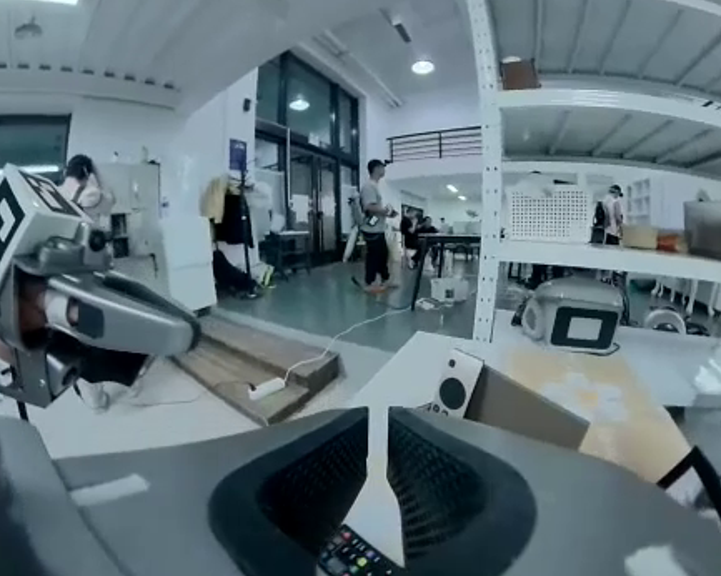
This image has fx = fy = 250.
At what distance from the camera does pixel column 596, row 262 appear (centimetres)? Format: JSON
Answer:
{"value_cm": 48.3}
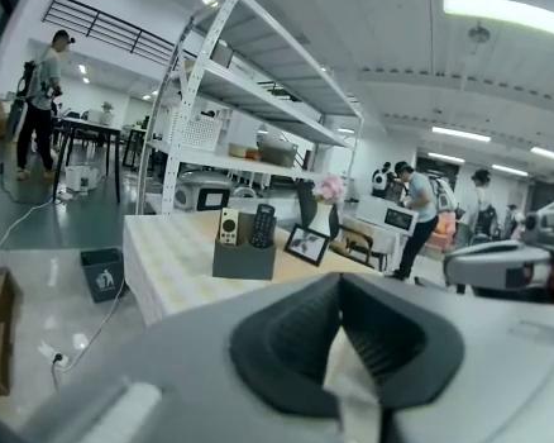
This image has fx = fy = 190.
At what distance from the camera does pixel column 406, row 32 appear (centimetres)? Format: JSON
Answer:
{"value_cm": 111.5}
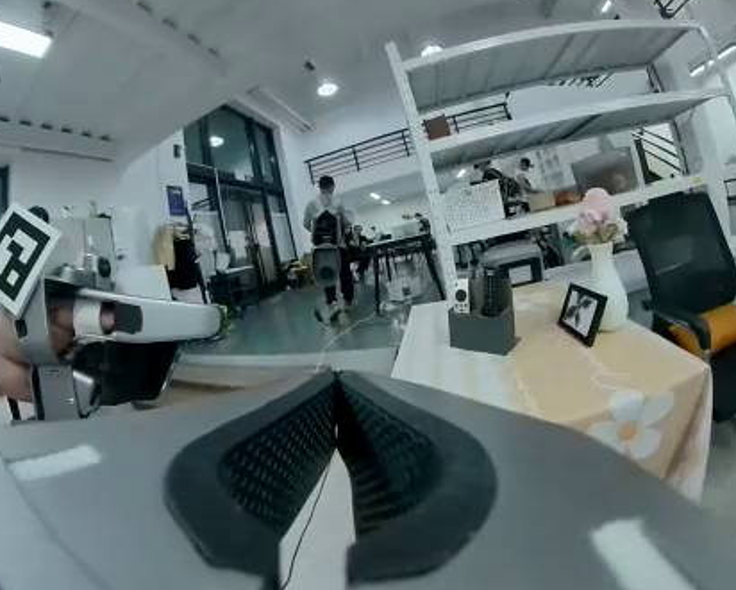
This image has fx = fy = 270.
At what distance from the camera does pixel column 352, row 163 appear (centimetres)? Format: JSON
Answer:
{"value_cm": 629.5}
